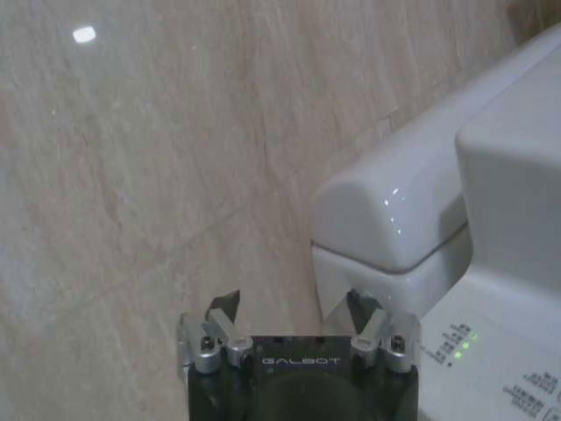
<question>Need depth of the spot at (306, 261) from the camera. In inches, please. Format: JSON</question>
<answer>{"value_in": 23.2}</answer>
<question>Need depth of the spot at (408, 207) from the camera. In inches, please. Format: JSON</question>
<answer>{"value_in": 15.0}</answer>
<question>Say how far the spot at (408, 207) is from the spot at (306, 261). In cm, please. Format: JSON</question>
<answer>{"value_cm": 25.4}</answer>
